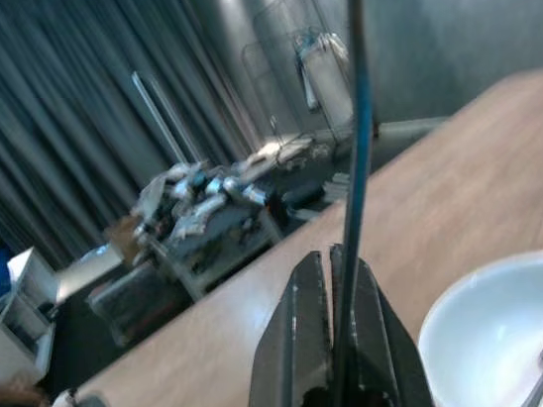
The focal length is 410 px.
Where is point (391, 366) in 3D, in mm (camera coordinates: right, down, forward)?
(20, 28, 67)

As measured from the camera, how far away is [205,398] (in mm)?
374

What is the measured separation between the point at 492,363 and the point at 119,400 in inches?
14.70

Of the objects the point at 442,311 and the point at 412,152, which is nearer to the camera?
the point at 442,311

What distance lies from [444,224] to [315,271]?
0.407 m

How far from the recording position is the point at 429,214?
19.21 inches

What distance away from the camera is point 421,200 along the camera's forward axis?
0.533 meters

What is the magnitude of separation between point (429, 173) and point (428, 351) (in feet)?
1.399

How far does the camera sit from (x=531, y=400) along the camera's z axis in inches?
8.09

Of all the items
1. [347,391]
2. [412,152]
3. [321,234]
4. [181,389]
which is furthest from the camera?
[412,152]

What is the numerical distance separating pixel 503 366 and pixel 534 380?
0.017m

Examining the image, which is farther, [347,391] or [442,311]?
[442,311]

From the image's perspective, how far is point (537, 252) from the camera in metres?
0.339

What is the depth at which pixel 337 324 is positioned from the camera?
0.242ft

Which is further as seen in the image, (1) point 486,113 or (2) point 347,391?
(1) point 486,113

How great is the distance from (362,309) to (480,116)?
31.41 inches

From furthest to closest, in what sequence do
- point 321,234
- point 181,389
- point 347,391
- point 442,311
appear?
1. point 321,234
2. point 181,389
3. point 442,311
4. point 347,391

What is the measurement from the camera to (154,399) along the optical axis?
0.409m

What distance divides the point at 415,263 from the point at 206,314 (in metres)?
0.273

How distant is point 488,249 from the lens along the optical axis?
0.374 m

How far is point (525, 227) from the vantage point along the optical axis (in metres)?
0.377

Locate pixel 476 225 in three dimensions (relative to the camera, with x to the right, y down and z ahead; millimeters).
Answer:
(218, 23, 421)

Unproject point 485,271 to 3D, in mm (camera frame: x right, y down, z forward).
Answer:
(141, 45, 260)
